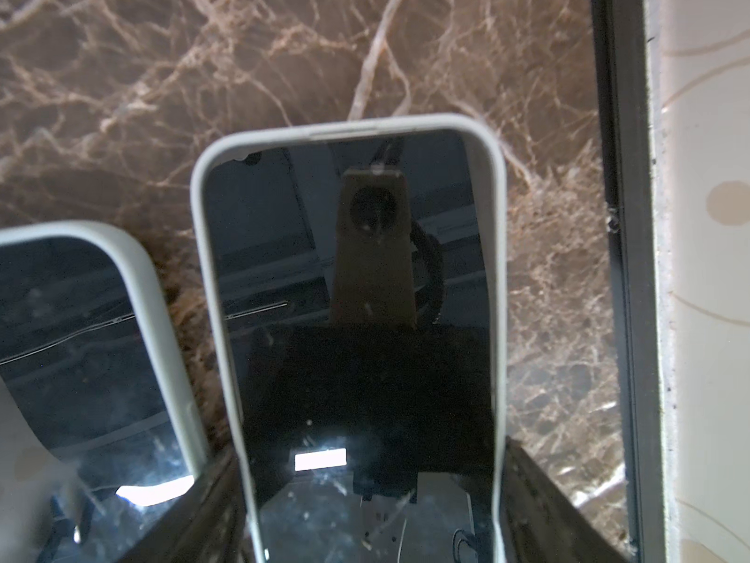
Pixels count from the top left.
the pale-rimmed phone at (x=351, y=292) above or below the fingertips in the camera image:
Above.
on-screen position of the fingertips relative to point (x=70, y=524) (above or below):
Above.
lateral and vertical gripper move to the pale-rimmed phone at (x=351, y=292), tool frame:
Left: 0.5 centimeters / up: 4.5 centimeters.
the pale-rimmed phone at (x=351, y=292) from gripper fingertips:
4.8 centimeters.
